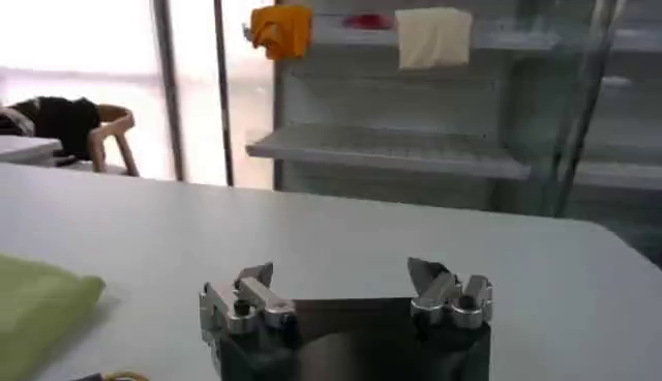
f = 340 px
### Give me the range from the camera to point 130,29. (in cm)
About 178.1 cm.

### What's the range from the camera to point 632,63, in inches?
About 45.6 in.

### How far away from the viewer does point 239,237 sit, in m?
About 0.439 m.

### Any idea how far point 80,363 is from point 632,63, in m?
About 1.616 m.

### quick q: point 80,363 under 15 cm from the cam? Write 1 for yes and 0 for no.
0

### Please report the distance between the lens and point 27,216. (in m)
About 0.474 m.

